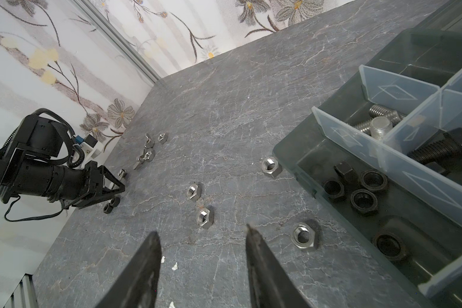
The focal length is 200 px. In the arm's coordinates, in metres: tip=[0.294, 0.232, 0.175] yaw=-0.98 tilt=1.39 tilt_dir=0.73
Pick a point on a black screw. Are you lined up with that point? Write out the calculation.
Black screw: at (441, 147)
Where the gripper would land if lowered vertically: (314, 307)
Error right in the picture: about 0.149 m
Error up in the picture: about 0.078 m
Picture right, in the arm's axes = (cos(yaw), sin(yaw)) = (cos(-0.98), sin(-0.98)) = (0.557, -0.830)
Picture up, in the arm's axes = (-sin(yaw), cos(yaw)) = (0.830, 0.557)
Move = error right * picture right + error up * picture up = 0.149 * (0.557, -0.830) + 0.078 * (0.830, 0.557) = (0.148, -0.080) m
New position = tip + move = (0.294, 0.232) + (0.148, -0.080) = (0.442, 0.152) m
Length of the move = sqrt(0.148^2 + (-0.080)^2) = 0.168 m
Lined up (within 0.02 m)? 0.168 >= 0.02, so no
